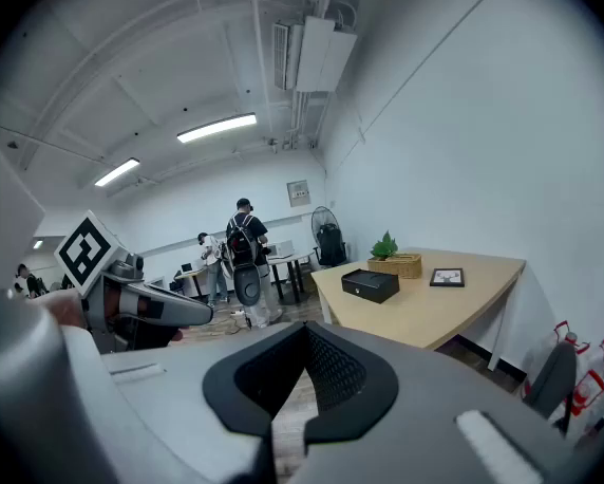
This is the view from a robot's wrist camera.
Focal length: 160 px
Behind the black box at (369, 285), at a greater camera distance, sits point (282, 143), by 8.4 feet.
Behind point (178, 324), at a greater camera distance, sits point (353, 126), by 5.5 feet.
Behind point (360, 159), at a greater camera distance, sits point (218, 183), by 4.5 feet.
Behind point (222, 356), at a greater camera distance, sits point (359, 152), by 6.0 feet.
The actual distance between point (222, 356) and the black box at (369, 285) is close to 2.1 feet.
